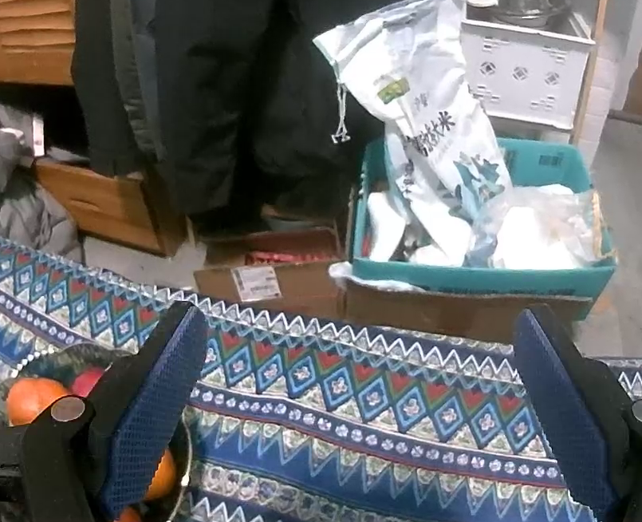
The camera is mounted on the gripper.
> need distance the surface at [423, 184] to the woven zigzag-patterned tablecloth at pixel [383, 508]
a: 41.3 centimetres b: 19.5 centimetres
a
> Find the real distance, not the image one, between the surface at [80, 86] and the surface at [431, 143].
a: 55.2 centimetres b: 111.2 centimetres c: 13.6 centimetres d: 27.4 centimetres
a
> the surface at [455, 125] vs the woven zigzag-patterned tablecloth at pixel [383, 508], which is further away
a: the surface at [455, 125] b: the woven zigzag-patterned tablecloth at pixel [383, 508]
a
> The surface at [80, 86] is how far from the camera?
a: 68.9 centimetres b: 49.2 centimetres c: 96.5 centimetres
a
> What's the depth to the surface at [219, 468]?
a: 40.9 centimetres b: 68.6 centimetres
a
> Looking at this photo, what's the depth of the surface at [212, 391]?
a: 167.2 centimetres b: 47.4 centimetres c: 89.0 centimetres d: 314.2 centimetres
b
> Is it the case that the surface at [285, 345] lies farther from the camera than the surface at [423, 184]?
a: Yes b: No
b
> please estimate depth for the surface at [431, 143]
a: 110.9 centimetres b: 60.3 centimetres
b
